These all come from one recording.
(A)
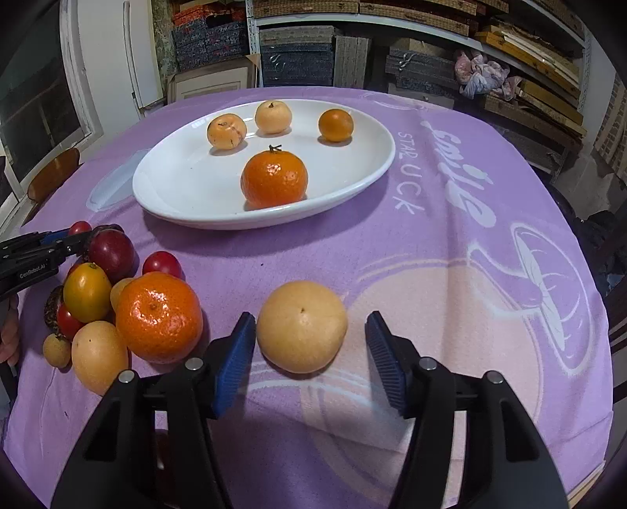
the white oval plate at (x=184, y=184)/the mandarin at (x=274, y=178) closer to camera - the mandarin
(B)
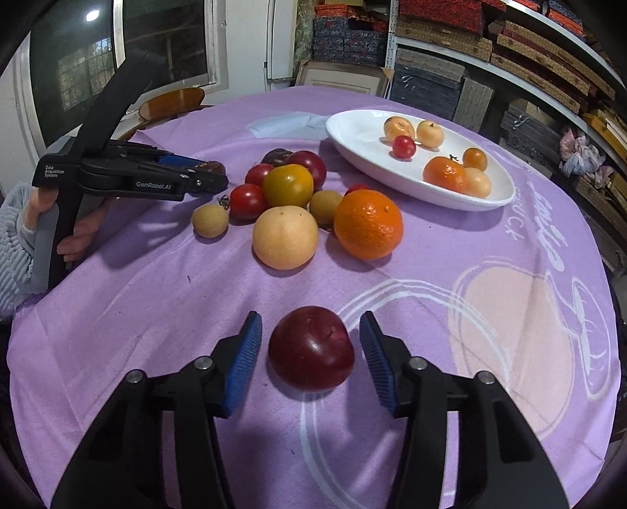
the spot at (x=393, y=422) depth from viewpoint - 3.9 in
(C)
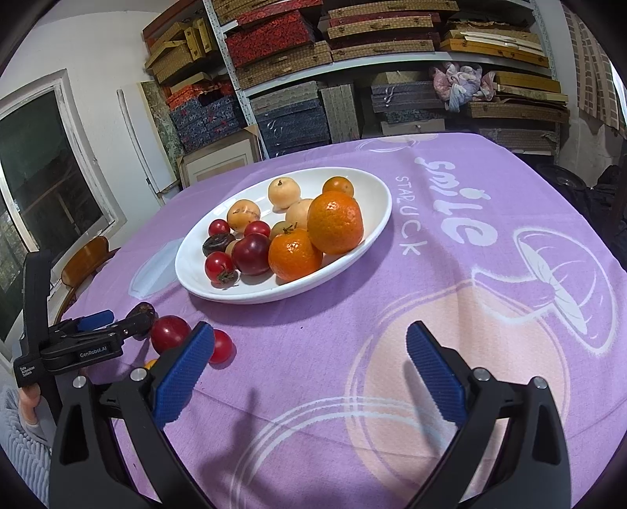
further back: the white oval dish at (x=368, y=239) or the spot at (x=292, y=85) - the spot at (x=292, y=85)
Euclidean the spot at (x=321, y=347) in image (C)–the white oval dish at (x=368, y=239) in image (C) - 3.5 in
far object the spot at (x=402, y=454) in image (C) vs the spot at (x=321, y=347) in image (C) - the spot at (x=321, y=347) in image (C)
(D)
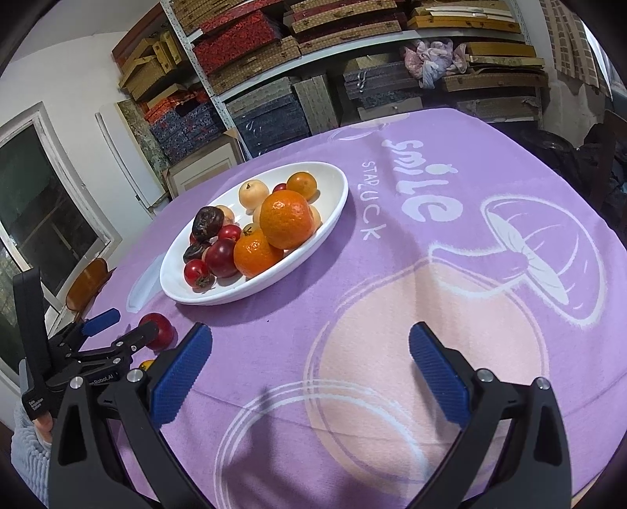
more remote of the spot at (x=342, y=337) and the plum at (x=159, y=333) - the plum at (x=159, y=333)
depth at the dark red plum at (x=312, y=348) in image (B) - 3.7 in
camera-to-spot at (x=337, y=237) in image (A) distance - 6.6 in
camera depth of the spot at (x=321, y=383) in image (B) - 3.7 in
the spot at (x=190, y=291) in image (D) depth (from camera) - 9.7 in
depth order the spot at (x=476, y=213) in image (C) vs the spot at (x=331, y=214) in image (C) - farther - the spot at (x=476, y=213) in image (C)
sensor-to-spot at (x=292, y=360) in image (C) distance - 6.4 in
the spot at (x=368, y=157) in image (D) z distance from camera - 14.2 in
